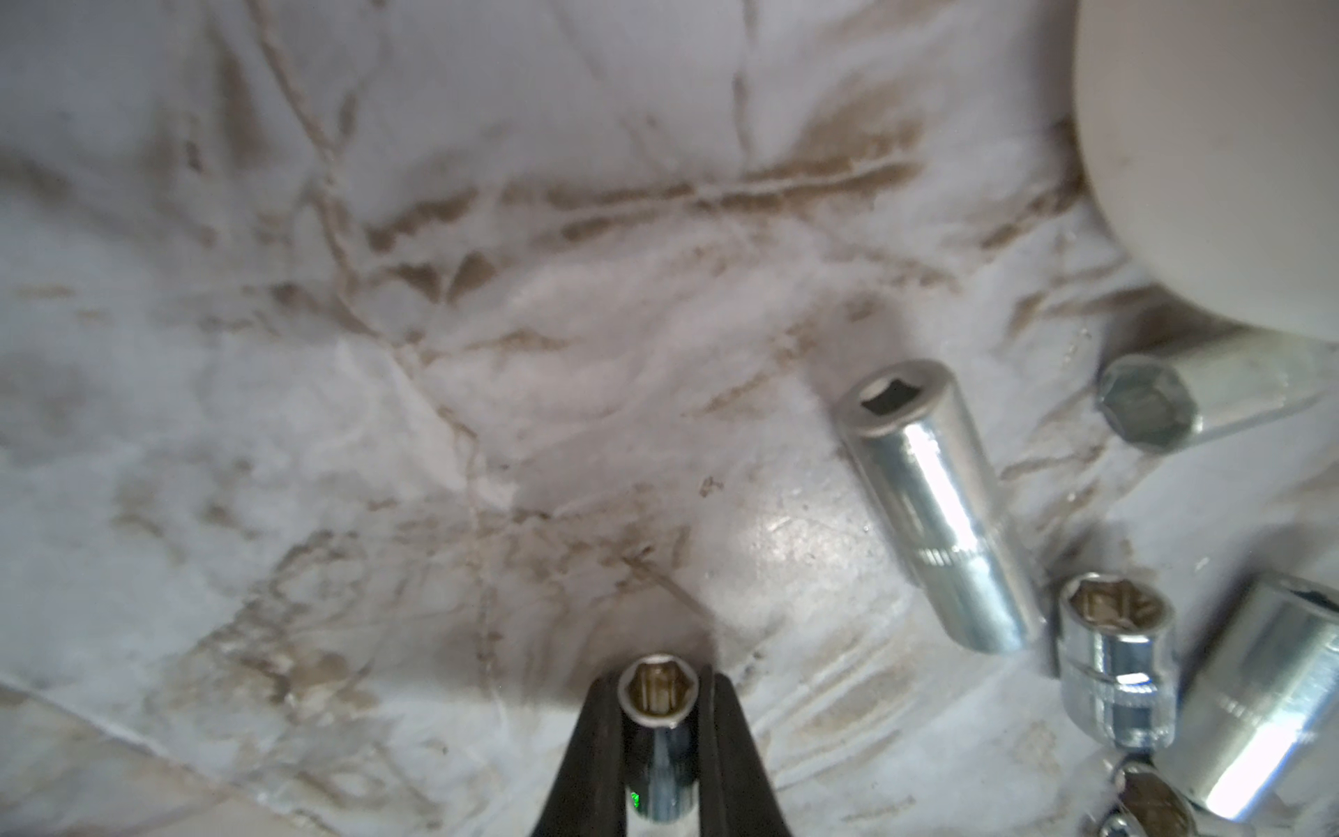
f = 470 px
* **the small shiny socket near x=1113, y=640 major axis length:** 31 millimeters
